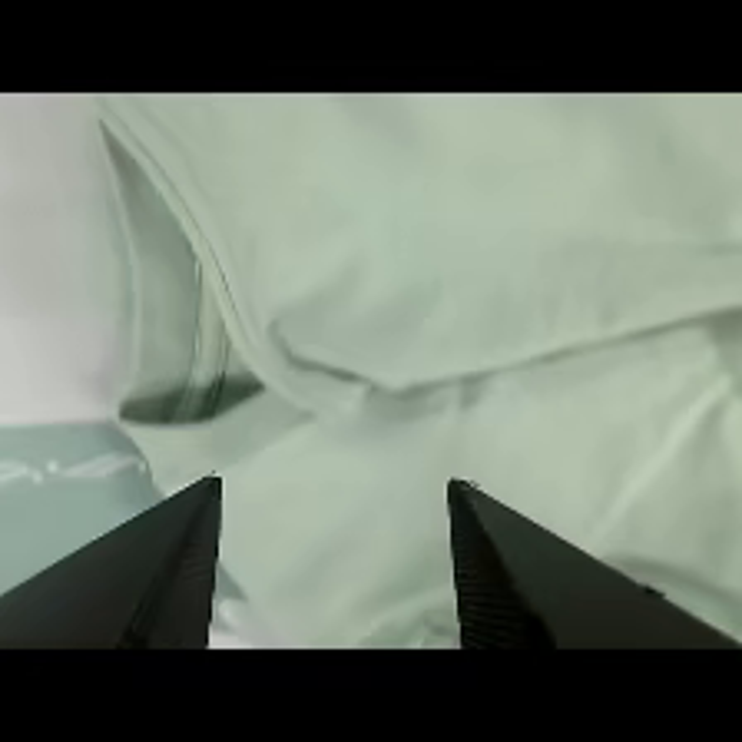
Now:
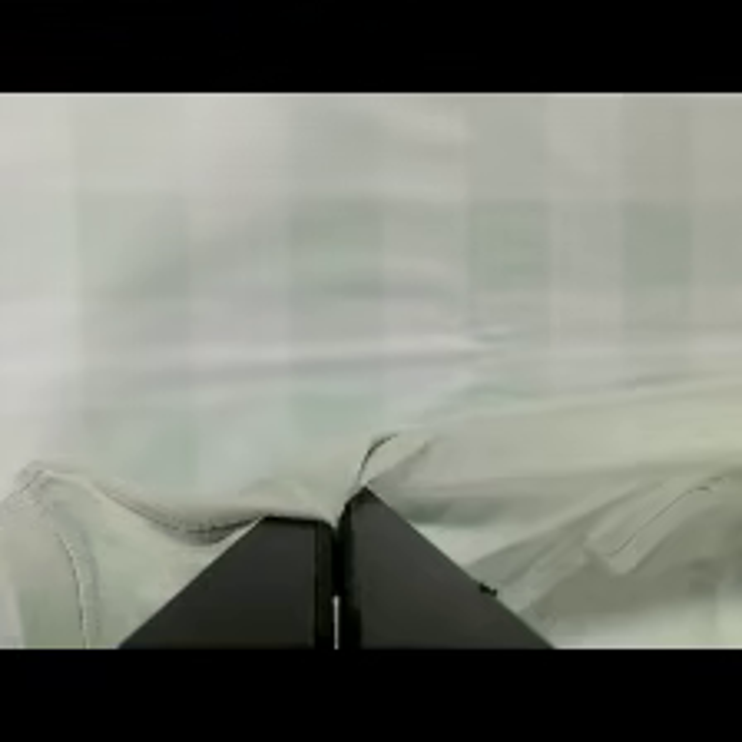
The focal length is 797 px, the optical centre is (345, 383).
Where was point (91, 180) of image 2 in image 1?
out of view
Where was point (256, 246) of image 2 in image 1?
out of view
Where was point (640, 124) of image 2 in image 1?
out of view
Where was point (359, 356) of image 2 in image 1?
out of view
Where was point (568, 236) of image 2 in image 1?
out of view
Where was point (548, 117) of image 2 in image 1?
out of view
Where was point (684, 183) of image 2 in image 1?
out of view
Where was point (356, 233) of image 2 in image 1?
out of view
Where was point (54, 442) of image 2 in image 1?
out of view
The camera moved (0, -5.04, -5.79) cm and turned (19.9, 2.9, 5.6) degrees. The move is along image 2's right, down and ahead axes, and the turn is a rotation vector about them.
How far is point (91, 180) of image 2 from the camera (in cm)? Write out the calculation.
Match in image 1: out of view, so can't triangulate
Depth by eye ≈ 27.9 cm
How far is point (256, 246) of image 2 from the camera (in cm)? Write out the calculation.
Match in image 1: out of view, so can't triangulate
Depth by eye ≈ 29.8 cm
